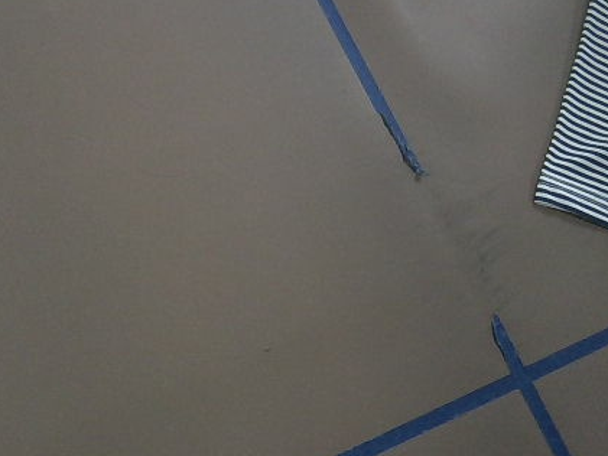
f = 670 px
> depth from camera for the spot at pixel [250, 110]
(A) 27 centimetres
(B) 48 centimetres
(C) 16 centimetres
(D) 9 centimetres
(B) 48 centimetres
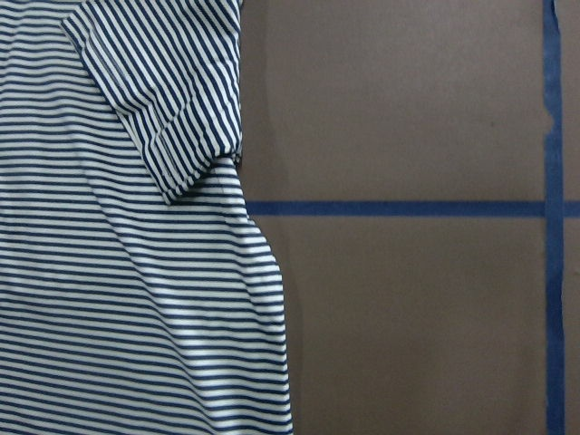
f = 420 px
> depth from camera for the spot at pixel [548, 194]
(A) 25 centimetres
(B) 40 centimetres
(A) 25 centimetres
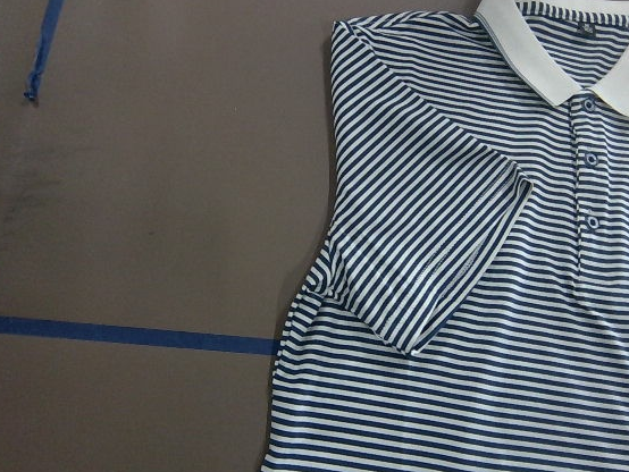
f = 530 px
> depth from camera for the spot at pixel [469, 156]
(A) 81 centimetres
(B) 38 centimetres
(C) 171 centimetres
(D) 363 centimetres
(B) 38 centimetres
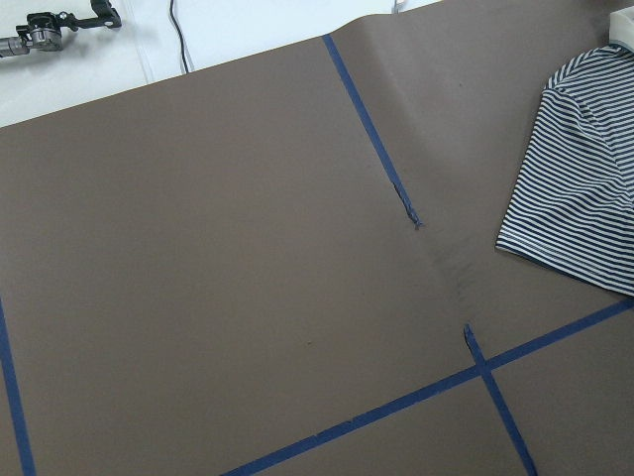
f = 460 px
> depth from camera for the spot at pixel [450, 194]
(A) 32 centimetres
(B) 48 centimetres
(B) 48 centimetres
